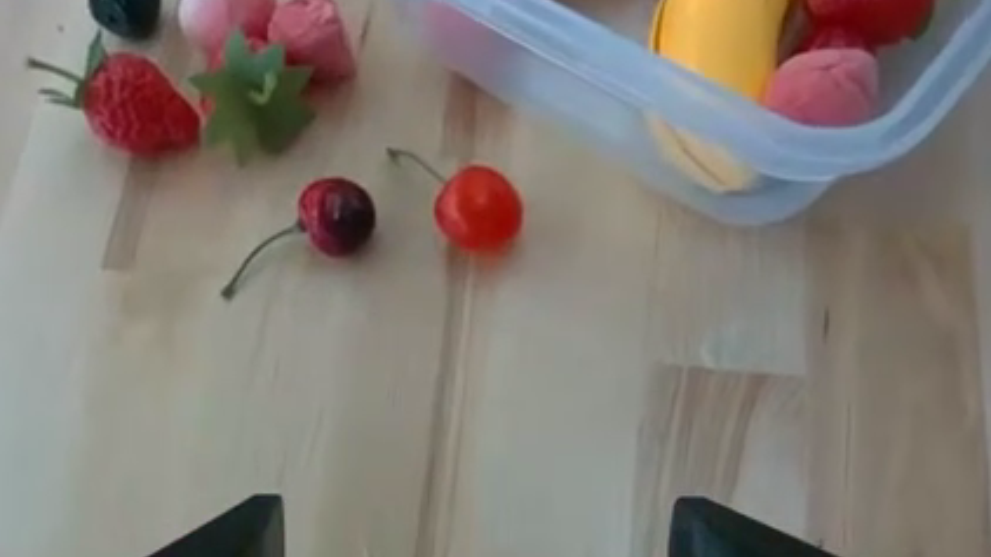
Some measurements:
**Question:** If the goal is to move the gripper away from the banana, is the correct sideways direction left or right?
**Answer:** left

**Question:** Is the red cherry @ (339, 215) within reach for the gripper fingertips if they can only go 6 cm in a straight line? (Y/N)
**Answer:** N

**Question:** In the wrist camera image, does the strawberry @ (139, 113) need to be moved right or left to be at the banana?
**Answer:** right

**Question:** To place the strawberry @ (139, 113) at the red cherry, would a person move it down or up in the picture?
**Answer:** down

